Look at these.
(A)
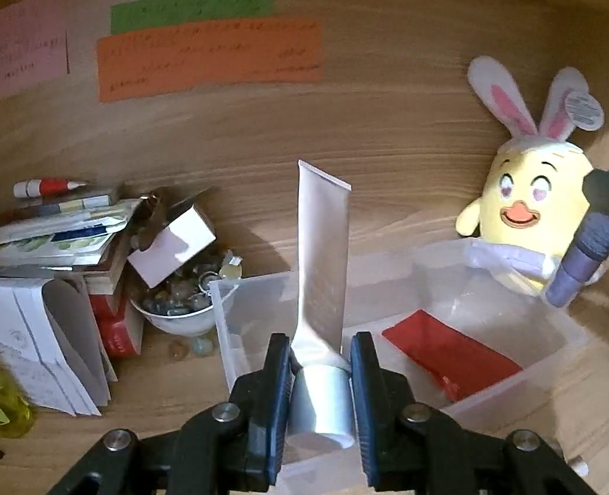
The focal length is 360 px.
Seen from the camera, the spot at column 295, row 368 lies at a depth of 11 centimeters.
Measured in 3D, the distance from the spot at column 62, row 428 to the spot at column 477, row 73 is 53 centimeters.
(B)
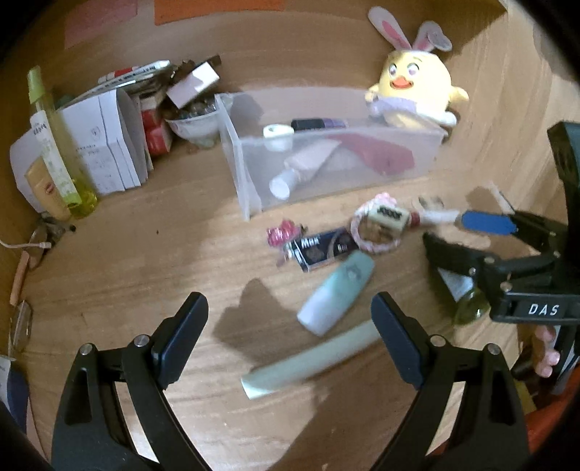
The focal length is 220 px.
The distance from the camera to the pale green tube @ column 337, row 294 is 14 centimeters.
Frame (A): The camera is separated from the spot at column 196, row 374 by 29 centimeters.
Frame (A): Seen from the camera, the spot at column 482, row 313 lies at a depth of 33 centimeters.
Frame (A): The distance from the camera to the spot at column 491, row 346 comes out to 30 centimeters.
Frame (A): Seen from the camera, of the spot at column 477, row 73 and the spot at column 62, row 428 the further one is the spot at column 477, row 73.
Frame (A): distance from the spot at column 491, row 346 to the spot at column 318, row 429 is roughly 28 centimeters
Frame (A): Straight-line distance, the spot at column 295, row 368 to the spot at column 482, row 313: 29 centimeters.
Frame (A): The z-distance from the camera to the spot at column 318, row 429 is 9 centimeters.
